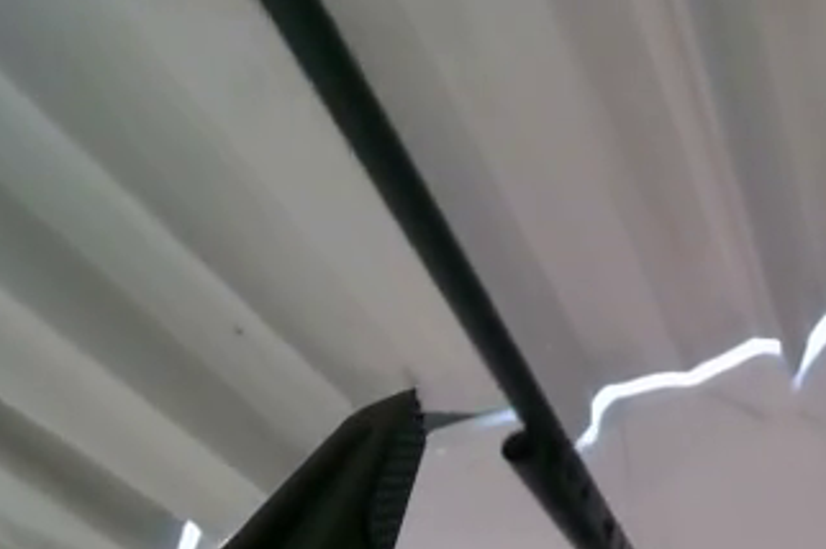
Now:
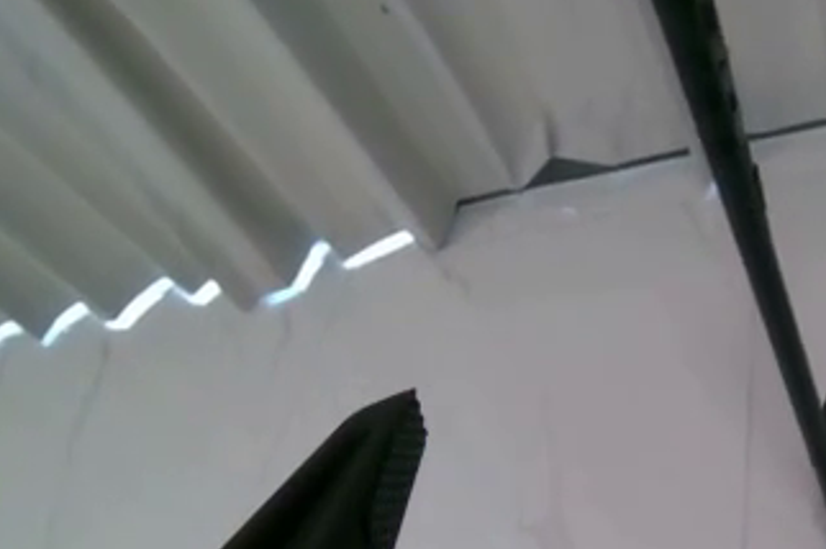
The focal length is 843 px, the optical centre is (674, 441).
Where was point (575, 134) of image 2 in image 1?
[438, 390]
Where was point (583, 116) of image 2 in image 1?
[442, 375]
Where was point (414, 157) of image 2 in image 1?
[284, 439]
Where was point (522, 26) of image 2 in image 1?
[379, 317]
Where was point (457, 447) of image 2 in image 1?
out of view
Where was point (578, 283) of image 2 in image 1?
[468, 541]
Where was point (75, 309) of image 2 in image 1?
out of view
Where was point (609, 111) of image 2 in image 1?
[471, 372]
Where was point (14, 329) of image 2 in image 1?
out of view
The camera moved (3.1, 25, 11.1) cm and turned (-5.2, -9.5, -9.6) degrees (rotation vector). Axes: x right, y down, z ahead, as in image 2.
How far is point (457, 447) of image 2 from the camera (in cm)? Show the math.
Same point in image 1: out of view, so can't triangulate
Estimated depth ≈ 120.6 cm
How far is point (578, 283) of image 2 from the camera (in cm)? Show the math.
Same point in image 1: (468, 541)
Lens distortion: small
Corrected for the turn = (468, 541) rotated by (5.2, 9.5, 9.6) degrees = (605, 440)
Shift in y = 440 - 283 = 157 px
Pixels from centre = 440 - 441 = -1 px
Depth = (focal length * move down - pixels from centre * move ahead) / shift = (843 * 25 - (-1) * 11.1) / 157 = (21075 - (-11.1)) / 157 = 21086.1 / 157 = 134.3 cm
